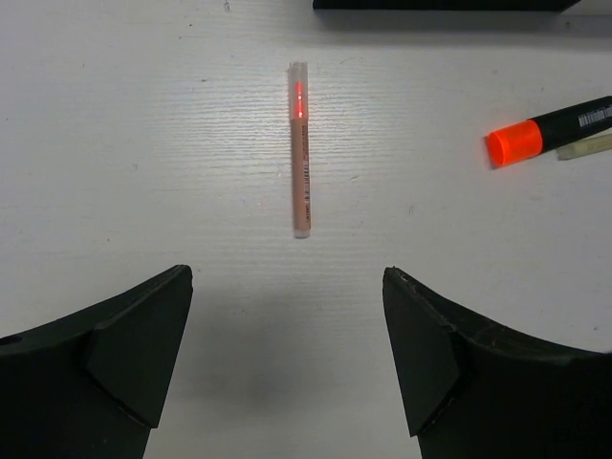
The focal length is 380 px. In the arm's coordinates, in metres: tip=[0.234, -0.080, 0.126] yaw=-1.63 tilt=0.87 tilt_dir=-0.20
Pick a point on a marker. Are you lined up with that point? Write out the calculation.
Marker: at (545, 133)
Spot straight below the gripper: (266, 251)
Offset right in the image ≈ 0.200 m
Offset up in the image ≈ 0.085 m
Image right, in the arm's axes = (cos(yaw), sin(yaw)) = (cos(-1.63), sin(-1.63)) = (-0.059, -0.998)
Image up, in the arm's axes = (-sin(yaw), cos(yaw)) = (0.998, -0.059)
Move = offset right × image right + offset up × image up = 0.200 × (-0.059, -0.998) + 0.085 × (0.998, -0.059) = (0.073, -0.205) m
Goal = tip + move = (0.234, -0.080) + (0.073, -0.205) = (0.307, -0.285) m
Distance to move = √(0.073² + (-0.205)²) = 0.218 m
Lined up (within 0.02 m)? 0.218 ≥ 0.02, so no
